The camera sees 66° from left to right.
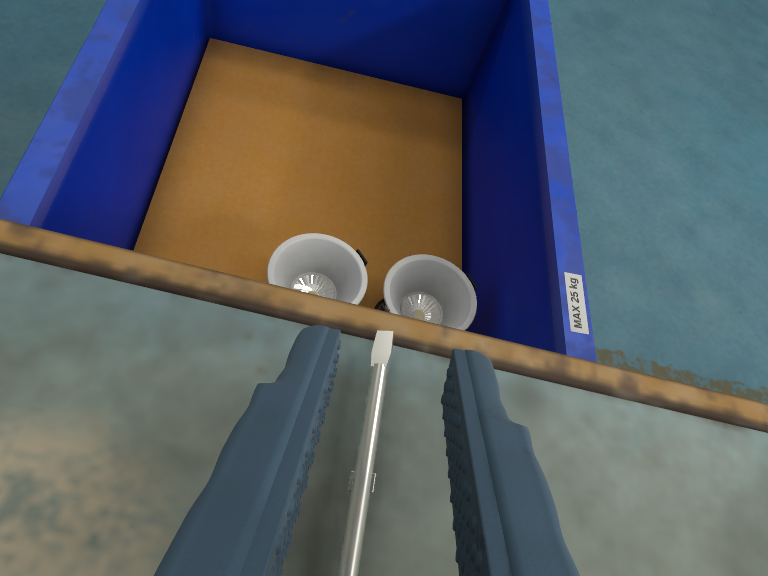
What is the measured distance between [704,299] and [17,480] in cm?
142.0

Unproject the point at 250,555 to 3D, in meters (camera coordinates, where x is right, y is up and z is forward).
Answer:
(-0.019, -0.037, 0.082)

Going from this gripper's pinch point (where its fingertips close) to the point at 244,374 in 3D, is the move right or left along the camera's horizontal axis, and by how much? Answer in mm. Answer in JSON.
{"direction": "left", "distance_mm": 50}

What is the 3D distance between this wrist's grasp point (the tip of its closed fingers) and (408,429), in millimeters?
46

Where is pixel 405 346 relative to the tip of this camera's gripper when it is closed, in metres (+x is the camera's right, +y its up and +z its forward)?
(0.006, 0.000, 0.054)

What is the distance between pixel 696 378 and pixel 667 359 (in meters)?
0.068

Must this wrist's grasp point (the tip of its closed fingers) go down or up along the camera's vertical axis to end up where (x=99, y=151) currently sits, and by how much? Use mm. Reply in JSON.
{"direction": "up", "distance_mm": 128}

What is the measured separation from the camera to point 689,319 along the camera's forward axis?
4.209 ft

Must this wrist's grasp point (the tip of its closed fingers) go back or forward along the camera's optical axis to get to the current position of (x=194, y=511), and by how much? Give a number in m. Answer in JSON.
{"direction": "back", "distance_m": 0.079}

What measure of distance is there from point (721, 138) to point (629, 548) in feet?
5.796

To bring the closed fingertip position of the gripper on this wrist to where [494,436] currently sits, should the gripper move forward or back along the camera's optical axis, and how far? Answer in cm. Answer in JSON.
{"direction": "back", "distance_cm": 4.6}

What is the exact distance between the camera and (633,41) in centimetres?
180.6

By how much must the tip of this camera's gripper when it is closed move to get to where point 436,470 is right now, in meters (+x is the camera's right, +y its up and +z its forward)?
(0.015, -0.039, 0.031)

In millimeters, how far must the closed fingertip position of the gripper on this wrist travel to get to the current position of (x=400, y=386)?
46

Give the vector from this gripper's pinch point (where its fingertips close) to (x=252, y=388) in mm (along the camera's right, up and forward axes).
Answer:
(-46, -12, 31)

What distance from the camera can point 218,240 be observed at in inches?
24.22

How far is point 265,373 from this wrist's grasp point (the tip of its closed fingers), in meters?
0.055

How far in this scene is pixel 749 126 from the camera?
171.7cm

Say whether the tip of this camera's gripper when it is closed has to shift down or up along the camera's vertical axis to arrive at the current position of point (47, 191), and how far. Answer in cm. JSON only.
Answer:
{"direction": "up", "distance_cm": 8.4}

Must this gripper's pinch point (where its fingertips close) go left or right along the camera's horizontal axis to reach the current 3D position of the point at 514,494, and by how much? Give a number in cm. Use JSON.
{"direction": "right", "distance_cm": 2.1}
